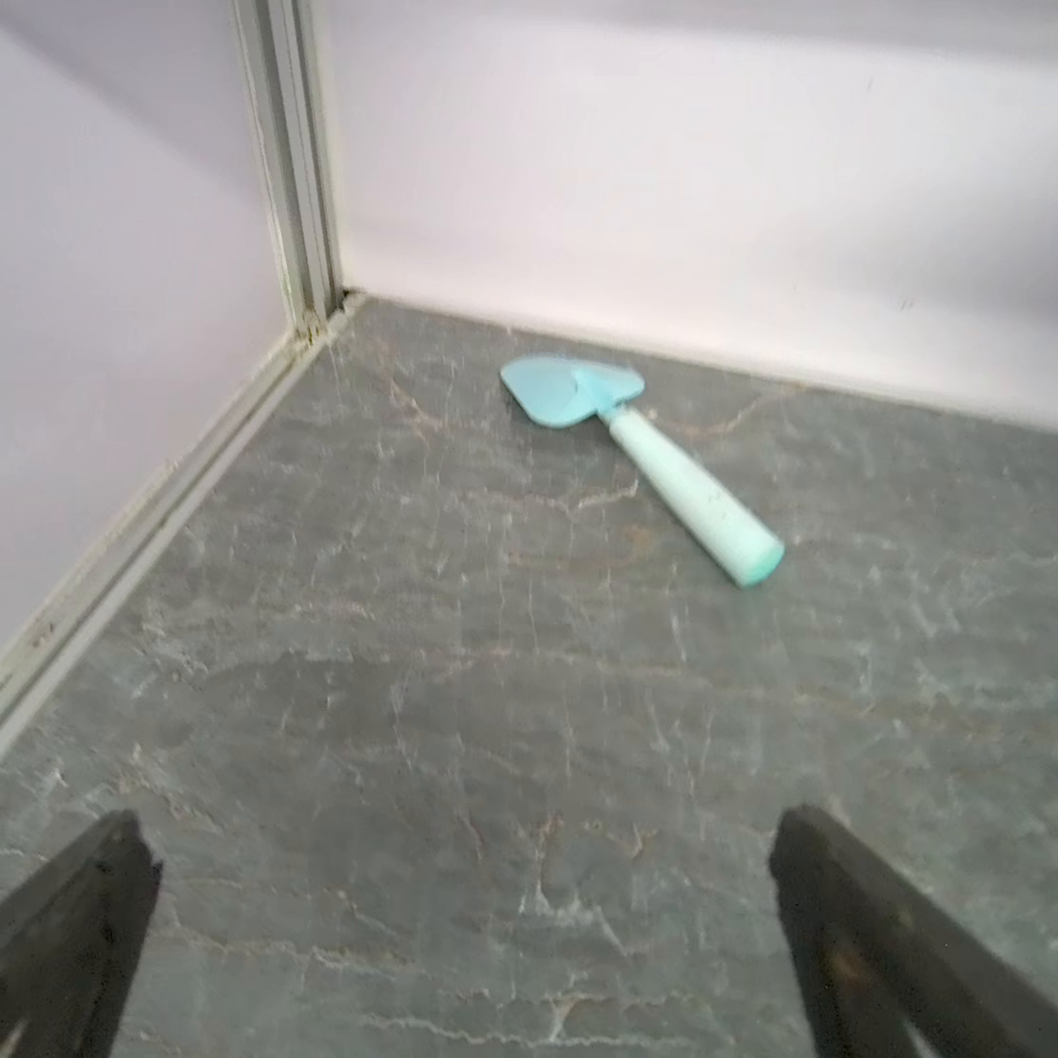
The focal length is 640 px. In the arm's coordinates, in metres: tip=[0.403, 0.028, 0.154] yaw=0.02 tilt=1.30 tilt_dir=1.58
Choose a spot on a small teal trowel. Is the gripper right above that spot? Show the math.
Small teal trowel: pixel (565, 389)
Where the gripper would land: (442, 1041)
Error right in the image ≈ 0.067 m
Error up in the image ≈ 0.264 m
Image right, in the arm's axes = (cos(yaw), sin(yaw)) = (cos(0.02), sin(0.02)) = (1.000, 0.020)
Image up, in the arm's axes = (-sin(yaw), cos(yaw)) = (-0.020, 1.000)
Move = error right × image right + error up × image up = 0.067 × (1.000, 0.020) + 0.264 × (-0.020, 1.000) = (0.062, 0.265) m
Goal = tip + move = (0.403, 0.028) + (0.062, 0.265) = (0.465, 0.293) m
Length of the move = √(0.062² + 0.265²) = 0.272 m
Lined up (within 0.02 m)? 0.272 ≥ 0.02, so no
